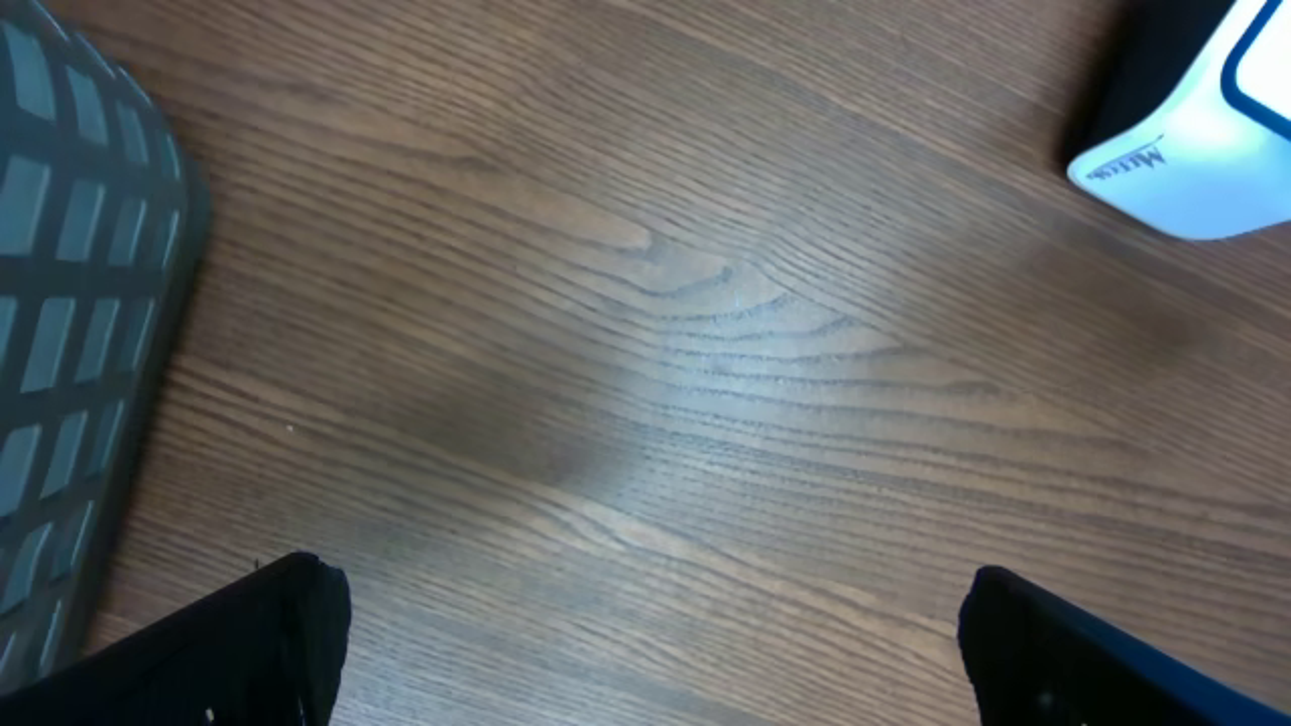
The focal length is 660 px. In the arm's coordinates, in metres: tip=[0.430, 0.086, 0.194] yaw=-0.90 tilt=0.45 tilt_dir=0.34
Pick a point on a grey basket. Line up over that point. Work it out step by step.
Grey basket: pixel (105, 204)
Going straight down, the gripper lands at: (577, 425)
Gap right in the image ≈ -0.138 m
Gap up in the image ≈ 0.075 m
Image right, in the arm's axes = (cos(yaw), sin(yaw)) = (cos(-0.90), sin(-0.90)) = (0.622, -0.783)
Image up, in the arm's axes = (-sin(yaw), cos(yaw)) = (0.783, 0.622)
Move = gap right × image right + gap up × image up = -0.138 × (0.622, -0.783) + 0.075 × (0.783, 0.622) = (-0.027, 0.155) m
Goal = tip + move = (0.430, 0.086) + (-0.027, 0.155) = (0.403, 0.241) m
Distance to move = √((-0.027)² + 0.155²) = 0.157 m
Lined up to begin with (within 0.02 m)? 0.157 ≥ 0.02, so no
